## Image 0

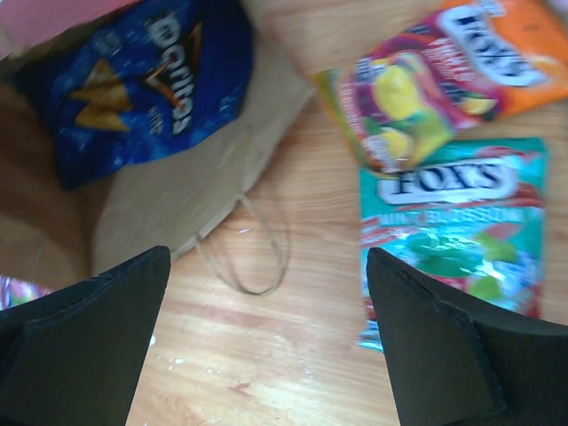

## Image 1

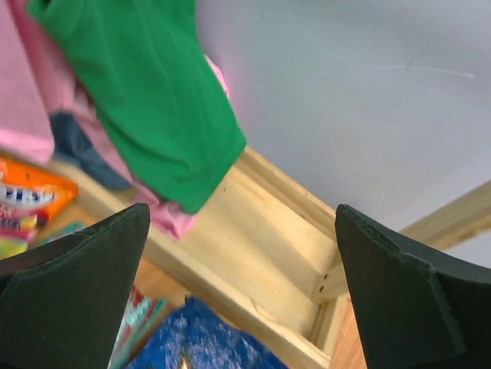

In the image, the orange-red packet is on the left.
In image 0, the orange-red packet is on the right.
